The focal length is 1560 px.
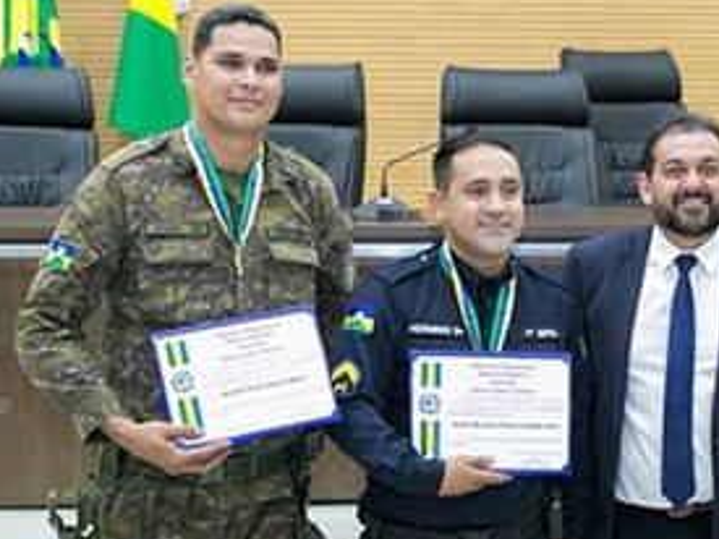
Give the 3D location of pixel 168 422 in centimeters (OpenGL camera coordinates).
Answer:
(-29, -23, -238)

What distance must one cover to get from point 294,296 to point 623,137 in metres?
3.76

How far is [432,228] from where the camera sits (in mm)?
3917

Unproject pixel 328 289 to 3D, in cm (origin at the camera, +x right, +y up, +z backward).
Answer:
(-5, -3, -263)

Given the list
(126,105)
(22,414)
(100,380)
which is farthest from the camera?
(126,105)

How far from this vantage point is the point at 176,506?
2.45 metres

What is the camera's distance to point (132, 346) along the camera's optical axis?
2476mm

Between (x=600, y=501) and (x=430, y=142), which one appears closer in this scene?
(x=600, y=501)

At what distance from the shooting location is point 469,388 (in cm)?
242

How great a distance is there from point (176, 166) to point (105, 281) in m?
0.21

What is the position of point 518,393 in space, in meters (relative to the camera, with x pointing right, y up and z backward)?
(0.25, -0.19, -2.42)

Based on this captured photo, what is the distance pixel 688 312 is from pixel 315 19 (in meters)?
4.78

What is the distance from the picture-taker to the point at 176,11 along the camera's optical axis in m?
6.92

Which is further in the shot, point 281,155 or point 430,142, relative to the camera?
point 430,142

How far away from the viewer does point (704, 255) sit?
8.36 ft

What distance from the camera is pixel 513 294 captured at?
2.51 m

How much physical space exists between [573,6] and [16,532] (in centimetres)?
429

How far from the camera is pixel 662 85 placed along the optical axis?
20.0 ft

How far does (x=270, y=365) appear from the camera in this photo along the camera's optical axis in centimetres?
239

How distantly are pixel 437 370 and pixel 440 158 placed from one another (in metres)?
0.35

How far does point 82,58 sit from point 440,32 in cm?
161

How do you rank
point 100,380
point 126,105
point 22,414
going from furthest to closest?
point 126,105
point 22,414
point 100,380

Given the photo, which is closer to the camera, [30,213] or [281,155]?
[281,155]
